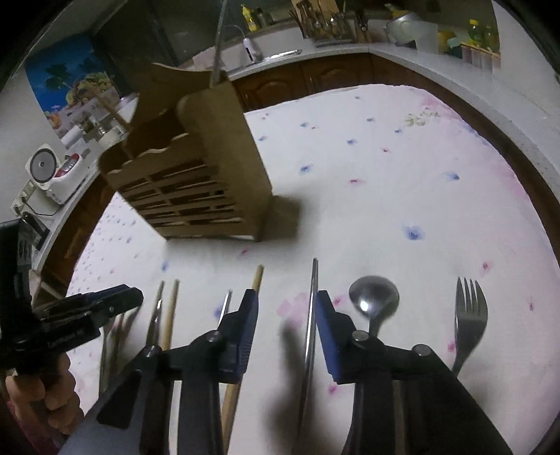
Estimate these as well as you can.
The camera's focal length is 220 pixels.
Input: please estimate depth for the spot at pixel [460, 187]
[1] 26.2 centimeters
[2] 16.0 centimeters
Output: [2] 16.0 centimeters
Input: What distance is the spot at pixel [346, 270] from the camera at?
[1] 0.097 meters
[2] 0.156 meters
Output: [2] 0.156 meters
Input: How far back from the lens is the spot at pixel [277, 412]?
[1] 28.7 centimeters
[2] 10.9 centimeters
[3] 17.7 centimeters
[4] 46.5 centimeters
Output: [2] 10.9 centimeters
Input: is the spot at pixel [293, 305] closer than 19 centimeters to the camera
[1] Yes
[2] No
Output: [1] Yes
